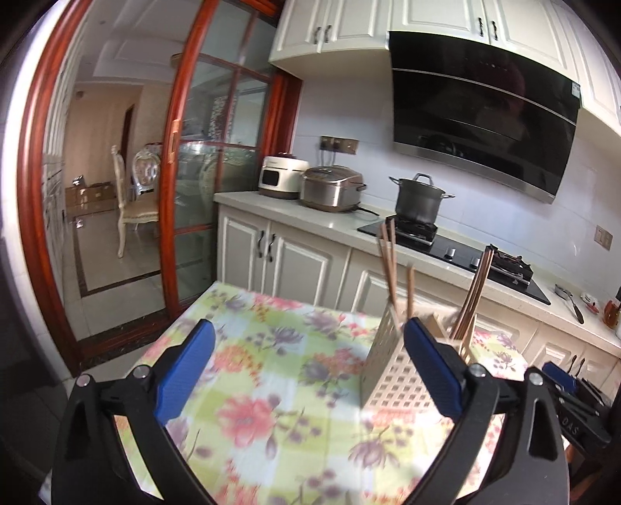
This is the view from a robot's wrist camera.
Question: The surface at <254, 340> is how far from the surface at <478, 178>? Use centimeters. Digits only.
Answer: 123.1

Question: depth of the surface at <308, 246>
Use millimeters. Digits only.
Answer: 927

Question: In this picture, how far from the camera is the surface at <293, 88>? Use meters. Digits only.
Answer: 1.362

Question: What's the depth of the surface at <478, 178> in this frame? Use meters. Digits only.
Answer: 0.948

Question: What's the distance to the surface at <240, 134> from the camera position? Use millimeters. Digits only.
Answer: 1329

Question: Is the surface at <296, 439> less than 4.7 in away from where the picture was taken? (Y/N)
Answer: N

